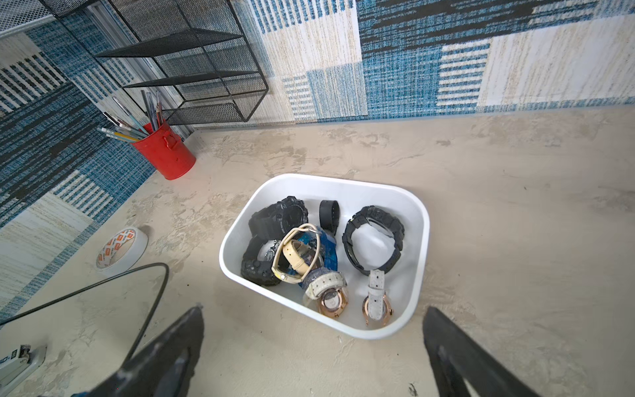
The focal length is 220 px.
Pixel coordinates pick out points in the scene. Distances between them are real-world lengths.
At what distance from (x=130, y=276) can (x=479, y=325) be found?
1.775 feet

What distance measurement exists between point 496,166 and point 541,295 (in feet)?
0.589

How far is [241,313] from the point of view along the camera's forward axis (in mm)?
307

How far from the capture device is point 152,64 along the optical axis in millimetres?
636

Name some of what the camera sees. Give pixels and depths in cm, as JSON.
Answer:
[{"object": "white storage box", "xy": [343, 187], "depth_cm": 31.5}]

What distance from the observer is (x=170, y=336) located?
7.6cm

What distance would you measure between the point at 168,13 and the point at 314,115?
1.300 ft

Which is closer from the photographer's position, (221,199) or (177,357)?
(177,357)

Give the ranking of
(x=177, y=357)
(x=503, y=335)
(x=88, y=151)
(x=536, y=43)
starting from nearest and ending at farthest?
(x=177, y=357) < (x=503, y=335) < (x=536, y=43) < (x=88, y=151)

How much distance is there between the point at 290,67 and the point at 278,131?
14.3 cm

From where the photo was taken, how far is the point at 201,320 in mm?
96

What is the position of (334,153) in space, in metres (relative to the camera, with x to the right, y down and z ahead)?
(0.044, -0.084, 0.465)

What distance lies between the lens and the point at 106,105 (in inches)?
23.91

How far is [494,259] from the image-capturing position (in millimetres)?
258

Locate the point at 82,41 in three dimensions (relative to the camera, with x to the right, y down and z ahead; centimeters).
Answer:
(-57.6, -35.9, 55.2)

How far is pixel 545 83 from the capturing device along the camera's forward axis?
375 millimetres

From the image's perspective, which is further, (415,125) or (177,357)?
(415,125)

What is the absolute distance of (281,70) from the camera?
532 millimetres
